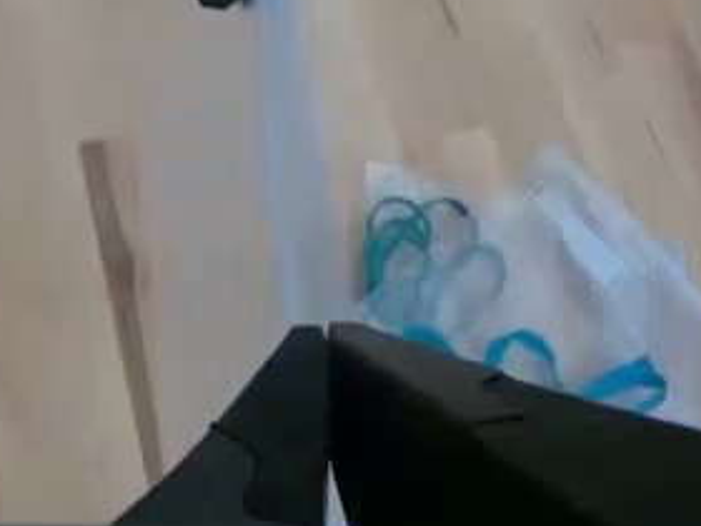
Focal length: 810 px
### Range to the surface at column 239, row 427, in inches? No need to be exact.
3in

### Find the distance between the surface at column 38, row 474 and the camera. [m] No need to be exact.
0.26m

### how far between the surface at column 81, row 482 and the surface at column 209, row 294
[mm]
78mm

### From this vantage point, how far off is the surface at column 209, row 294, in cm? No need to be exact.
29cm

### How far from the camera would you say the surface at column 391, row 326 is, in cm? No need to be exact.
31cm

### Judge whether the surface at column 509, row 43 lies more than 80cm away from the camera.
No

